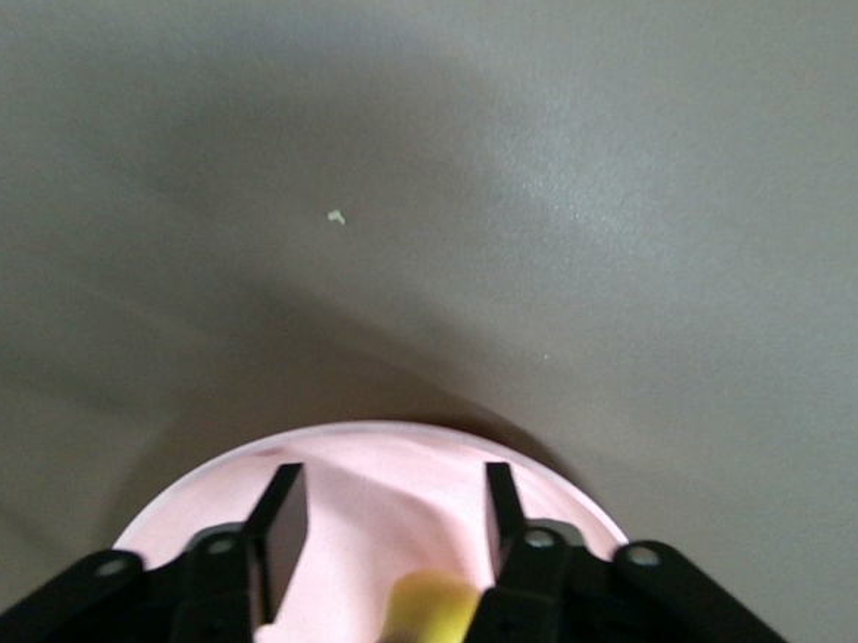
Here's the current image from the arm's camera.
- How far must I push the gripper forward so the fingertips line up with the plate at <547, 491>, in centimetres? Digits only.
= 1.3
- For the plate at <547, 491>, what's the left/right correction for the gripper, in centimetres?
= right: 4.7
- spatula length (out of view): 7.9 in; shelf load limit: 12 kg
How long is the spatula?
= 7.9 in
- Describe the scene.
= A black two-fingered gripper reaches over a round pink dish with a yellow object in it. The dish sits on a plain grey surface, with a tiny pale scrap lying beyond it. Soft shadows fall across the surface.
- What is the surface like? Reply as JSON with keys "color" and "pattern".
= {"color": "grey", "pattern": "plain"}
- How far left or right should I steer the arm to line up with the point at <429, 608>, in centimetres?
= right: 1.0
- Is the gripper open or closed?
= Open
